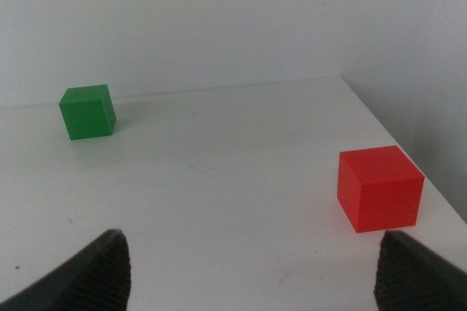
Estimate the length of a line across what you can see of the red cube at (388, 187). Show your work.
Actual span ~ 7.5 cm
Opposite edges: (336, 194), (422, 183)
Apparent span = sqrt((422 - 336)**2 + (194 - 183)**2) = 87 px
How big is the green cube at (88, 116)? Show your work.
Actual span ~ 6.8 cm
Opposite edges: (84, 86), (91, 137)
Apparent span = sqrt((91 - 84)**2 + (137 - 86)**2) = 51 px
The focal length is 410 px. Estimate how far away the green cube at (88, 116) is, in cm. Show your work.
Distance = focal length * actual span / apparent span = 410 * 6.8 / 51 = 54.7 cm
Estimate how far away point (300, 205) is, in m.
0.378
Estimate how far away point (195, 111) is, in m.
0.577
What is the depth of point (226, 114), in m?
0.564
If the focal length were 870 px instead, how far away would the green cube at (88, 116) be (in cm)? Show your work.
Distance = focal length * actual span / apparent span = 870 * 6.8 / 51 = 116.0 cm
